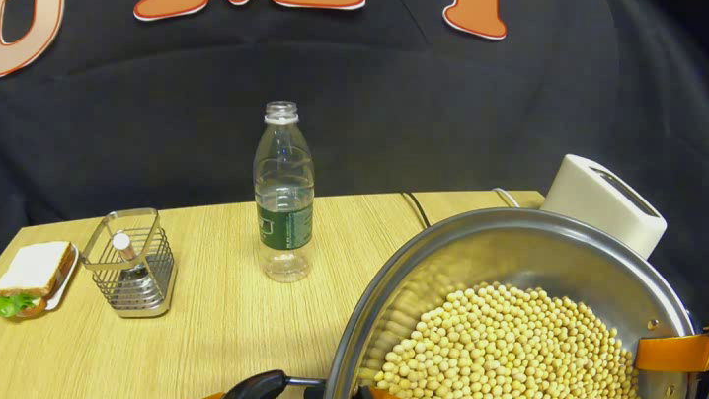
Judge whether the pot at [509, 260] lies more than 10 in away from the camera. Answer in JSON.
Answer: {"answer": false}
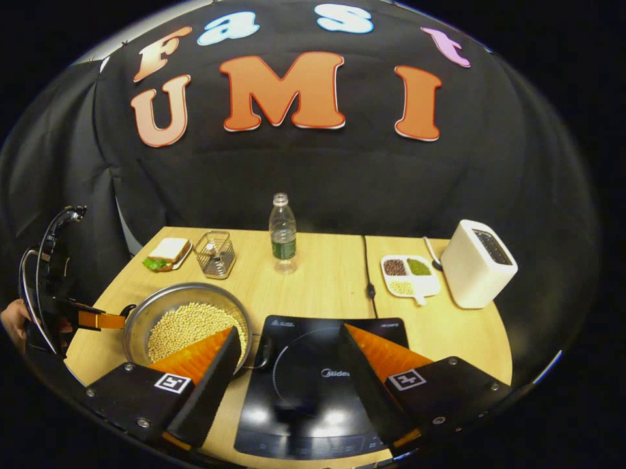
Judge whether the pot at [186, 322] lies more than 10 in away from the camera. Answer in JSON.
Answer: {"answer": true}
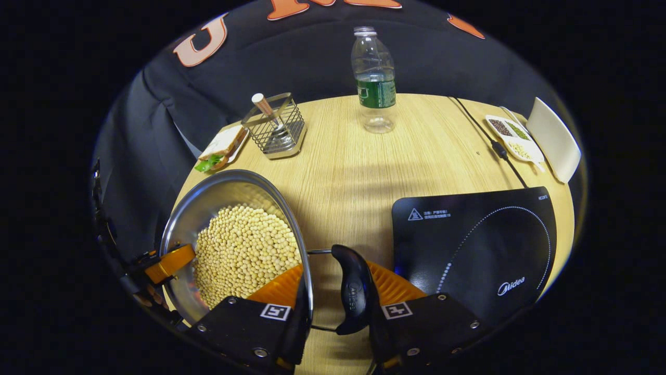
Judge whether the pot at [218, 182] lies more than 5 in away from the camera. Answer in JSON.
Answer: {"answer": true}
